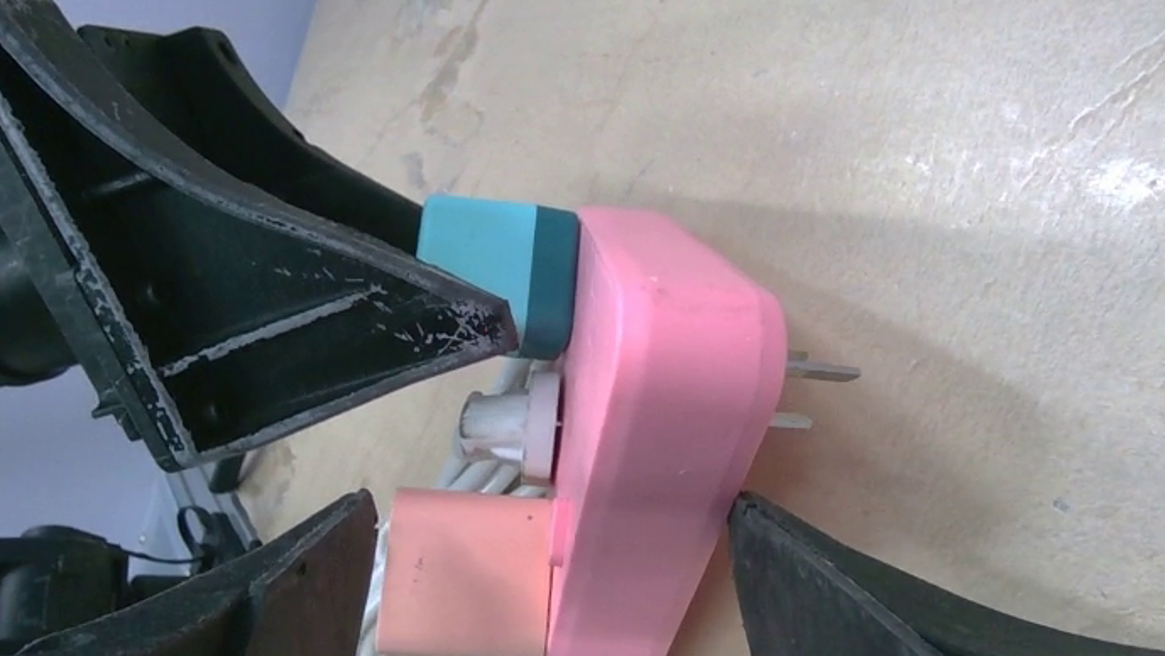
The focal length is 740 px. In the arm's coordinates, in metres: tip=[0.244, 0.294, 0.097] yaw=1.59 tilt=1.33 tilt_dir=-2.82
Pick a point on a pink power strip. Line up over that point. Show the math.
Pink power strip: at (550, 582)
Where the gripper would land: (578, 523)
Gap right in the picture: about -0.028 m
Gap up in the picture: about -0.008 m
Picture right, in the arm's axes = (cos(yaw), sin(yaw)) = (cos(1.59), sin(1.59)) = (-0.019, 1.000)
Picture up, in the arm's axes = (-sin(yaw), cos(yaw)) = (-1.000, -0.019)
Move = gap right * picture right + gap up * picture up = -0.028 * (-0.019, 1.000) + (-0.008) * (-1.000, -0.019) = (0.009, -0.028) m
Target = tip + move = (0.244, 0.294) + (0.009, -0.028) = (0.253, 0.266) m
Length of the move = sqrt(0.009^2 + (-0.028)^2) = 0.029 m
Already lined up (within 0.02 m)? 0.029 >= 0.02, so no
